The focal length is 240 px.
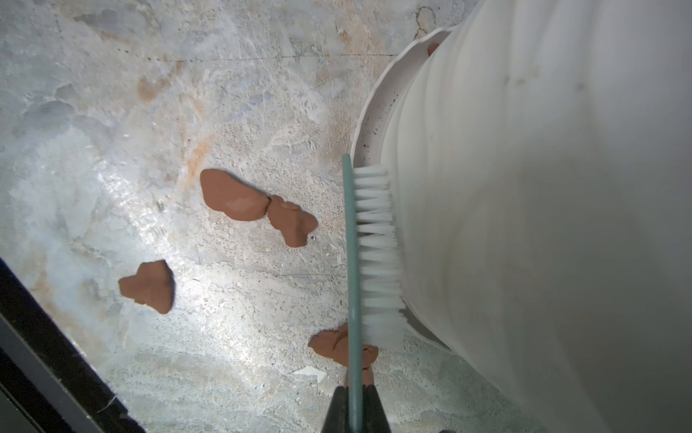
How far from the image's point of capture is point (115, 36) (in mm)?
117

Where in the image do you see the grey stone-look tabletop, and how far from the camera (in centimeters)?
[112, 112], 12.0 centimeters

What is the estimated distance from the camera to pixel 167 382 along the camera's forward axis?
14.4 cm

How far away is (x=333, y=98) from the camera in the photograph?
148mm

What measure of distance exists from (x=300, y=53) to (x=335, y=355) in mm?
180

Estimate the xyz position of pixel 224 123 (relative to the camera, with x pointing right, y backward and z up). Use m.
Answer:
(-0.069, -0.134, 0.047)

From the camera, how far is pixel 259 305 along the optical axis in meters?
0.152

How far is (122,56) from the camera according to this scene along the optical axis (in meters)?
0.118

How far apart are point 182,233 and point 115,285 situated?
0.042 meters

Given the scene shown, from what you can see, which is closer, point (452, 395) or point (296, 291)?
point (296, 291)

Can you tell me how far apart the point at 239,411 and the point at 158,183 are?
5.58 inches

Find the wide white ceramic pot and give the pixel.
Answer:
(524,187)

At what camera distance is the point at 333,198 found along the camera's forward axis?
0.511 ft

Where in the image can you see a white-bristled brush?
(352,244)

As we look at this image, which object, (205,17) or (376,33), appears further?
(376,33)

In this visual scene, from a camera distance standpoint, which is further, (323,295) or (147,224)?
(323,295)

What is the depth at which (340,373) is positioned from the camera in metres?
0.174

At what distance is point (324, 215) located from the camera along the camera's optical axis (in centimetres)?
15.6

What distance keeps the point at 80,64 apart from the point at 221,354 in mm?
159

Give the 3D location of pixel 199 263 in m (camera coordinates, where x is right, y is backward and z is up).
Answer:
(-0.086, -0.139, -0.026)
